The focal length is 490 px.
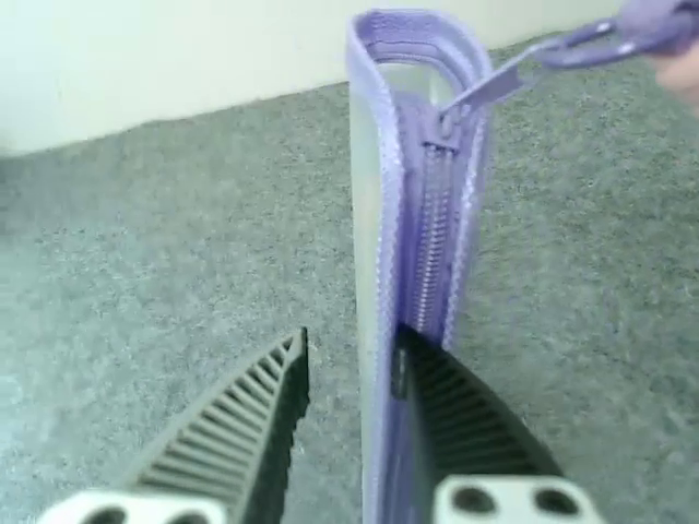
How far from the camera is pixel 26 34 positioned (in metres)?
0.402

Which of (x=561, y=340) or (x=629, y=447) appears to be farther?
(x=561, y=340)

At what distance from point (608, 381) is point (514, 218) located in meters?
0.135

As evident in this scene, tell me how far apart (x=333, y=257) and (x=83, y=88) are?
28.5cm

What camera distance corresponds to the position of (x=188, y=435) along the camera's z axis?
9.0 cm

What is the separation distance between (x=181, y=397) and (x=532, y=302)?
0.238 meters

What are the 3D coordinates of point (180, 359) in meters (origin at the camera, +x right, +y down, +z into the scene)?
(-0.112, 0.065, 0.331)

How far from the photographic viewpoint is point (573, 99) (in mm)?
454

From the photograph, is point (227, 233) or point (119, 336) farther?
point (227, 233)

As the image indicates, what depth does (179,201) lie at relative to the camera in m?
0.422

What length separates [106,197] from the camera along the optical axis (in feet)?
1.421

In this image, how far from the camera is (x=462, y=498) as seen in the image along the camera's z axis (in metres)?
0.078

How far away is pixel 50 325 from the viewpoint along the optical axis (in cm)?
35.7

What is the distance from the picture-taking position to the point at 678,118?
42.7cm

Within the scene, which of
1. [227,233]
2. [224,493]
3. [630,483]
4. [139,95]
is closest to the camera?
[224,493]

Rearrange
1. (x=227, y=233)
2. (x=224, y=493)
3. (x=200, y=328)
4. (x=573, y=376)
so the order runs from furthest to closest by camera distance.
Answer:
(x=227, y=233) → (x=200, y=328) → (x=573, y=376) → (x=224, y=493)

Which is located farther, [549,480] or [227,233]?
[227,233]

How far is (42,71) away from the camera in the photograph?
427mm

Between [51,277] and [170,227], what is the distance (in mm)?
96

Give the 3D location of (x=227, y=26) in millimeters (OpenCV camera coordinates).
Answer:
(-106, -208, 439)

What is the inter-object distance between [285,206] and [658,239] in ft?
0.916

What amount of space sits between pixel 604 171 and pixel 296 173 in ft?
0.829

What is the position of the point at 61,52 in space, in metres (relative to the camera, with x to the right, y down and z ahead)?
(-0.244, -0.178, 0.420)
